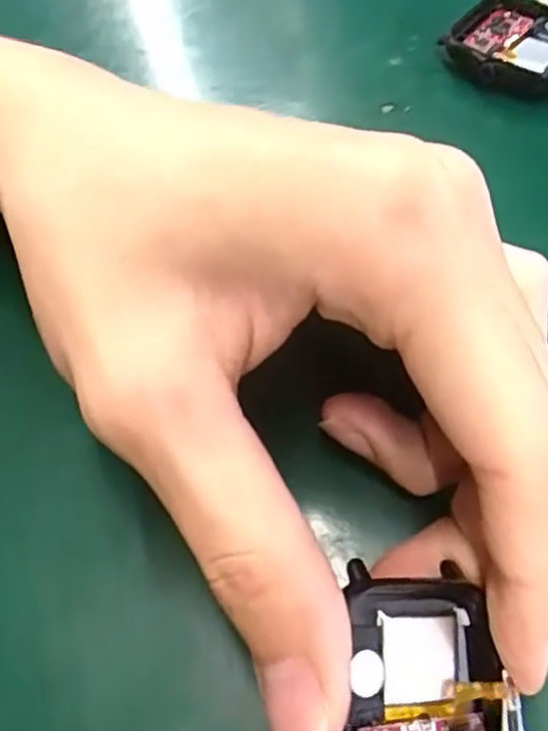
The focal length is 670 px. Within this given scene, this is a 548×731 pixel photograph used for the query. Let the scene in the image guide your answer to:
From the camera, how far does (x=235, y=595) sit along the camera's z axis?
112 mm

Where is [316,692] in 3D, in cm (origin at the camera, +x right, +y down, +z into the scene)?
(0.7, 5.1, 10.6)

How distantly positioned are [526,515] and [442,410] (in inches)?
0.91

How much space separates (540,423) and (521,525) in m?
0.019

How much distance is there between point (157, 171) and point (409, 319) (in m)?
0.052

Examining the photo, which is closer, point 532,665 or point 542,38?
point 532,665

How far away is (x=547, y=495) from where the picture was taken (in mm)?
109

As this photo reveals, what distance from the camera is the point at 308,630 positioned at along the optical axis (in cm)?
10.8

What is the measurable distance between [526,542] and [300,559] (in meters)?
0.039

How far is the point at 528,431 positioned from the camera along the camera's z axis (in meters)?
0.105

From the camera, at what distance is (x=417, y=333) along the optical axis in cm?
10.5

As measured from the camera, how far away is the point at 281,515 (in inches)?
4.46

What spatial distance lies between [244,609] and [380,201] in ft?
0.226

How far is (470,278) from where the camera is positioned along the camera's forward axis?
0.106 meters

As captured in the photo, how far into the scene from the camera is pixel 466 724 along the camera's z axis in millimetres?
124

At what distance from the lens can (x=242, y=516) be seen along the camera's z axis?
112 mm

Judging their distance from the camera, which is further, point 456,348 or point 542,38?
point 542,38

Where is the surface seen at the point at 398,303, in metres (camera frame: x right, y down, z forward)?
(0.019, -0.010, 0.103)

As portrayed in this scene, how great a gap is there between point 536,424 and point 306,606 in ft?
0.152

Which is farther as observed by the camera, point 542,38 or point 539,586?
point 542,38

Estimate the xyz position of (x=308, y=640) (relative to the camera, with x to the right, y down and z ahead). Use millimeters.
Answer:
(5, 43, 107)
